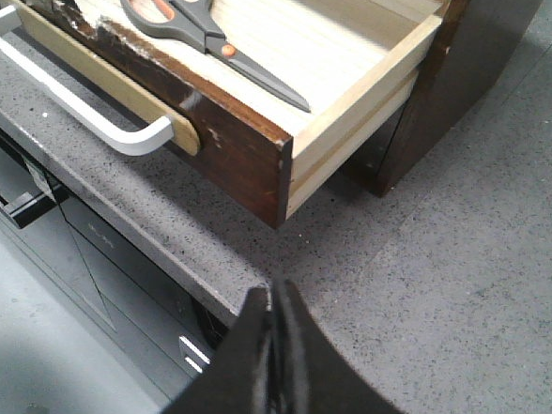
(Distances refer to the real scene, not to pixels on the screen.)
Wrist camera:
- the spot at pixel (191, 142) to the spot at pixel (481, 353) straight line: 26.3 centimetres
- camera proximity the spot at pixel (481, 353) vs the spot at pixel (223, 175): the spot at pixel (223, 175)
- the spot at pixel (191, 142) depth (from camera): 26.4 centimetres
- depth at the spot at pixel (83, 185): 41.5 centimetres
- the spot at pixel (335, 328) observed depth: 35.3 centimetres
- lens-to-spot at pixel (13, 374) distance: 112.7 centimetres
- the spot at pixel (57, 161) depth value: 42.5 centimetres
